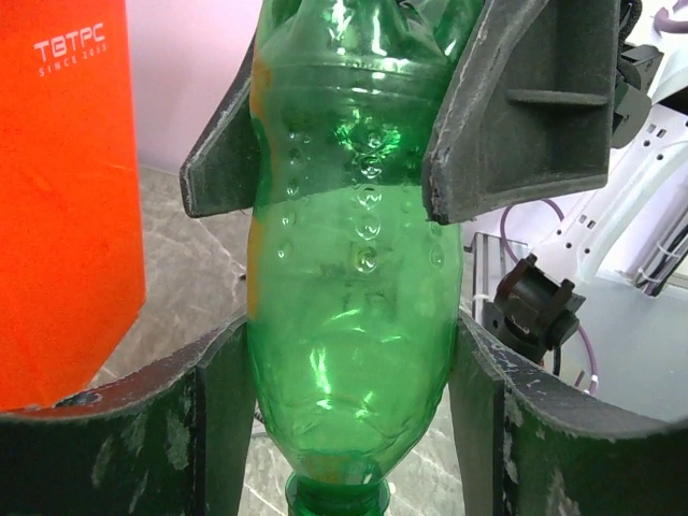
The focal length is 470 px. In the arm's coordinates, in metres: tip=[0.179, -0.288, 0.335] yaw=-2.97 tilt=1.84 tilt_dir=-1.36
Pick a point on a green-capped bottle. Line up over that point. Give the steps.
Green-capped bottle: pixel (353, 263)
Where the gripper would land: (357, 315)
Gap right in the image ≈ -0.005 m
Gap up in the image ≈ -0.023 m (measured in the arm's xy plane; from this camera angle, the point appears above the landing spot)
Image right, in the arm's axes = (cos(yaw), sin(yaw)) = (cos(-2.97), sin(-2.97)) = (-0.985, -0.171)
Image up, in the arm's axes = (-sin(yaw), cos(yaw)) = (0.171, -0.985)
Move = gap right * image right + gap up * image up = -0.005 * (-0.985, -0.171) + (-0.023) * (0.171, -0.985) = (0.001, 0.024) m
New position = tip + move = (0.179, -0.288) + (0.001, 0.024) = (0.180, -0.264) m
Distance to move = sqrt(0.001^2 + 0.024^2) = 0.024 m
Already lined up (within 0.02 m)? 0.024 >= 0.02, so no
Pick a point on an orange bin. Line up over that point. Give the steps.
Orange bin: pixel (33, 246)
Where the gripper would land: (357, 315)
Gap right in the image ≈ -0.223 m
Gap up in the image ≈ 0.159 m
Image right, in the arm's axes = (cos(yaw), sin(yaw)) = (cos(-2.97), sin(-2.97)) = (-0.985, -0.171)
Image up, in the arm's axes = (-sin(yaw), cos(yaw)) = (0.171, -0.985)
Move = gap right * image right + gap up * image up = -0.223 * (-0.985, -0.171) + 0.159 * (0.171, -0.985) = (0.247, -0.118) m
New position = tip + move = (0.179, -0.288) + (0.247, -0.118) = (0.426, -0.406) m
Distance to move = sqrt(0.247^2 + (-0.118)^2) = 0.274 m
Already lined up (within 0.02 m)? 0.274 >= 0.02, so no
